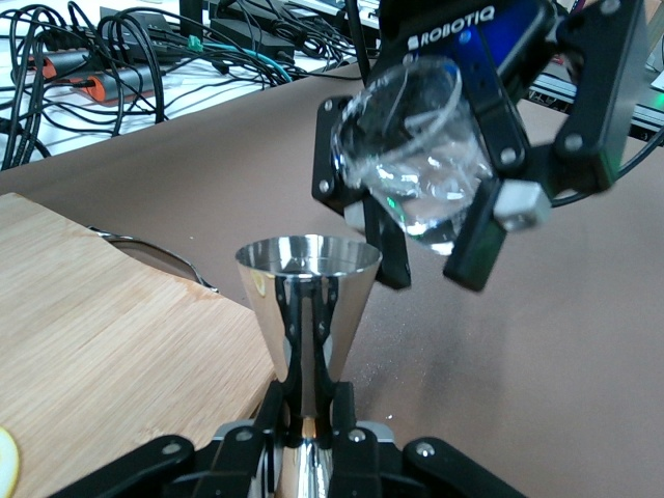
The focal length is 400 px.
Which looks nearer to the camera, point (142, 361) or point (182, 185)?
point (142, 361)

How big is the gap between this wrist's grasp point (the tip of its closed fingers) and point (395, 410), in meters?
0.10

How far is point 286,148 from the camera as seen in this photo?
19.50 inches

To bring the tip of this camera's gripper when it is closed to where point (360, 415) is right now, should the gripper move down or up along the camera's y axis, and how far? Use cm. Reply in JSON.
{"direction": "down", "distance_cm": 3.2}

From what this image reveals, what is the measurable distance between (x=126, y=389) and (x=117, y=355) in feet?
0.07

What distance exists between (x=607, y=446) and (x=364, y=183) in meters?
0.23

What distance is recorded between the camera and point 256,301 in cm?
11.6

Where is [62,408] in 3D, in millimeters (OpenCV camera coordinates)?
(-125, 71, 183)

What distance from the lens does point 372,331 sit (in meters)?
0.29

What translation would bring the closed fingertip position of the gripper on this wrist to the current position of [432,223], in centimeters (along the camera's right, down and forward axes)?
(5.2, -7.5, 0.9)

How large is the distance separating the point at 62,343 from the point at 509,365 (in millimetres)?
284

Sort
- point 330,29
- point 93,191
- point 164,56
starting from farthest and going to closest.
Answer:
1. point 330,29
2. point 164,56
3. point 93,191

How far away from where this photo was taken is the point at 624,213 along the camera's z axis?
1.888 ft

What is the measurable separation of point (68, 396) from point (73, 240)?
124mm

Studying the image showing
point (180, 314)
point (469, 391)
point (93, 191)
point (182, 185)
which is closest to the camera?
point (180, 314)

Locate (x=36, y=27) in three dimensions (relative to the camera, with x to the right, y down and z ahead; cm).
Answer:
(-36.4, -27.5, 48.7)

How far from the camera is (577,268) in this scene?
422 millimetres

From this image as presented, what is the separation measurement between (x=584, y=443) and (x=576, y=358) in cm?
7.8

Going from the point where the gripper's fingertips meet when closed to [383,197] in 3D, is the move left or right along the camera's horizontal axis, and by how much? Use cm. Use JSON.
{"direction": "right", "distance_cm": 3.1}

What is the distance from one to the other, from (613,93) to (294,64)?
30.14 inches

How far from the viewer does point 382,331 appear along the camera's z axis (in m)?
0.29

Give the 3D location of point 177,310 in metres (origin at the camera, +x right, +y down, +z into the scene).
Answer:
(-0.095, 0.034, 0.241)

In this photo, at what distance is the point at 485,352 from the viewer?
0.29m

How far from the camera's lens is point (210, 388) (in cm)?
20.7

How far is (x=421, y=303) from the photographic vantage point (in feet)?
1.06

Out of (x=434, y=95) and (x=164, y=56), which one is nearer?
(x=434, y=95)

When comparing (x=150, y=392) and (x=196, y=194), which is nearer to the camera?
(x=150, y=392)
